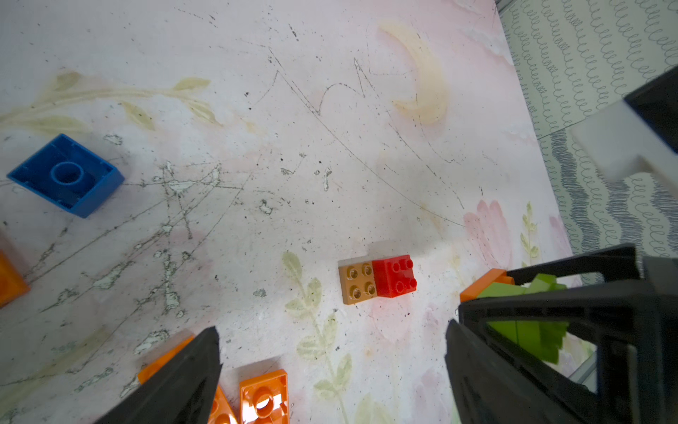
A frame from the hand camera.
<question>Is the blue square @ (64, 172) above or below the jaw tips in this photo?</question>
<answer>above</answer>
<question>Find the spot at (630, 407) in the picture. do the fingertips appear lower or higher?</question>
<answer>higher</answer>
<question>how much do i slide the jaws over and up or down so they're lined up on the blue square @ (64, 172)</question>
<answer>0.154 metres left; 0.043 metres up</answer>
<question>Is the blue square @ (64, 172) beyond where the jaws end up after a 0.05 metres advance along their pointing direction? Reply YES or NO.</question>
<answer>YES</answer>
